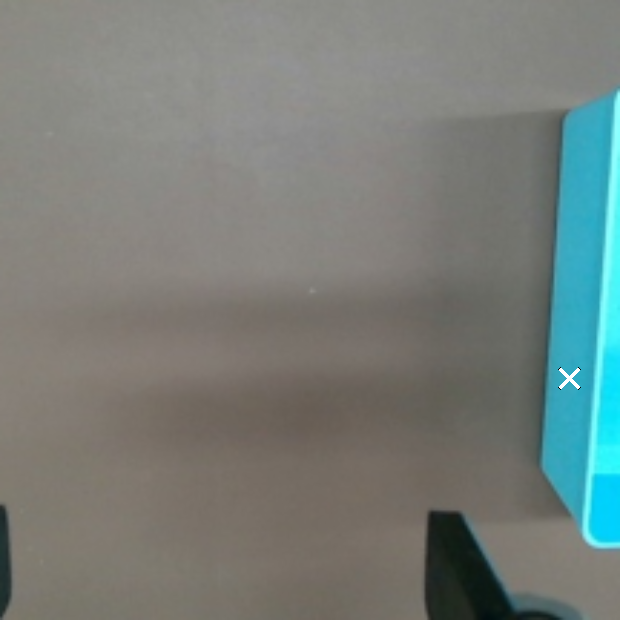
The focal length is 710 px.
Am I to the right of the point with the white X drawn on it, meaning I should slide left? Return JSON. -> {"estimate": false}
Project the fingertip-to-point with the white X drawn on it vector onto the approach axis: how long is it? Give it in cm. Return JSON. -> {"estimate_cm": 36.0}
